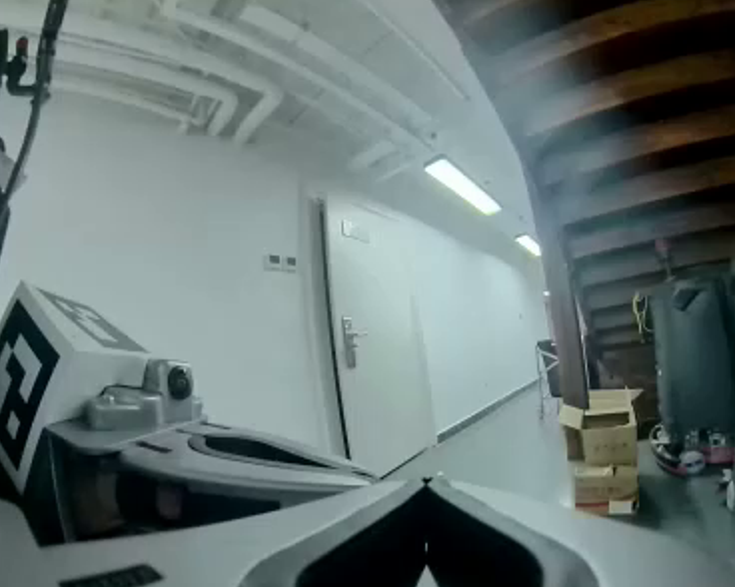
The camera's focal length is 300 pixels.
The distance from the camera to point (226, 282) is 160 cm.
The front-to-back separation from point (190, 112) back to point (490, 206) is 121 cm.
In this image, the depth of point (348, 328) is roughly 199 cm.
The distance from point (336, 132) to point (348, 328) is 147 cm.
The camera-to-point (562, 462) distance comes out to 146 cm.
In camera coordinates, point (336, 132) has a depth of 222 cm.
